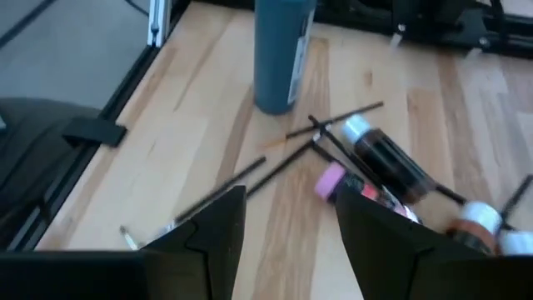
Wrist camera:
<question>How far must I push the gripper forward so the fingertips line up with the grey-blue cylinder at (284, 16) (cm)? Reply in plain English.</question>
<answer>Only counting the approach direction, the grey-blue cylinder at (284, 16) is forward of the fingertip plane by 13.2 centimetres.</answer>
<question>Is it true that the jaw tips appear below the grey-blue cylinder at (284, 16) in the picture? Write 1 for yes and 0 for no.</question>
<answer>1.</answer>
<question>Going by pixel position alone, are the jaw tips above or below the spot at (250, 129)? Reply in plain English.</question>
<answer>In the photo, the jaw tips are below the spot at (250, 129).</answer>
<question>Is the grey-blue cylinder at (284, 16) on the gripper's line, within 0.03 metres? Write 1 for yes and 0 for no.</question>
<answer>0</answer>
